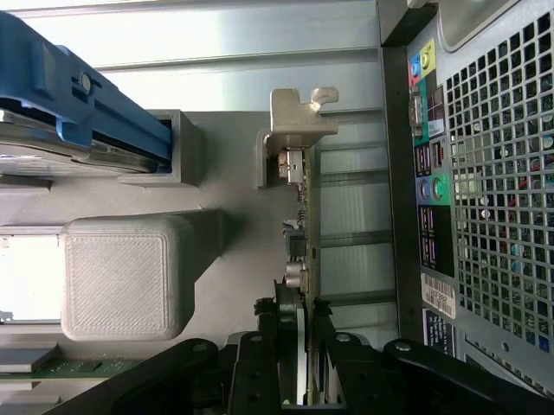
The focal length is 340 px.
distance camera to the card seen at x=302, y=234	15.1cm.
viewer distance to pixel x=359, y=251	22.4cm.
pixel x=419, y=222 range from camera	20.4cm.
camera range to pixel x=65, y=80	8.2cm.
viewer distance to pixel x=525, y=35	11.5cm.
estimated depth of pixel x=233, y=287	21.8cm.
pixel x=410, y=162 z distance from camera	20.4cm.
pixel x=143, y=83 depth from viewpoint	22.0cm.
